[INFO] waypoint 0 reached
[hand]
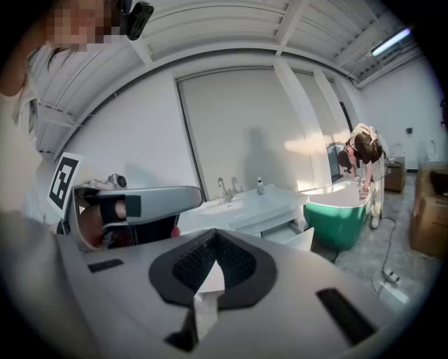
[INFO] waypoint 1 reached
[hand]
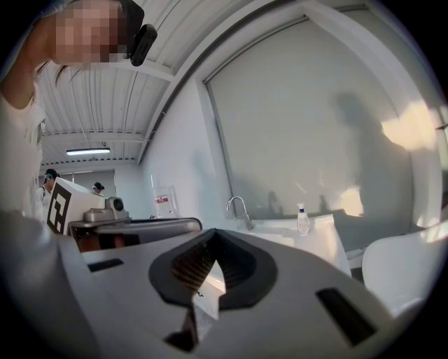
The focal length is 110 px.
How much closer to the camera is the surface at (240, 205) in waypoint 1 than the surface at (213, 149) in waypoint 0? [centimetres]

20.5 centimeters.

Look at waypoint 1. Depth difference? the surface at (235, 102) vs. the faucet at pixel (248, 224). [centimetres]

23.2 centimeters.

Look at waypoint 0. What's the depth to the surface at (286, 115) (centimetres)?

114.2 centimeters.

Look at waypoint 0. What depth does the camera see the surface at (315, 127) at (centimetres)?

97.7 centimeters.

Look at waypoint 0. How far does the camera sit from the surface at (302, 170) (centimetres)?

117.2 centimeters.

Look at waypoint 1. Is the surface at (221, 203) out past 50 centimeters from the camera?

Yes.

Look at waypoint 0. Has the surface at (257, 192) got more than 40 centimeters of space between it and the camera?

Yes.

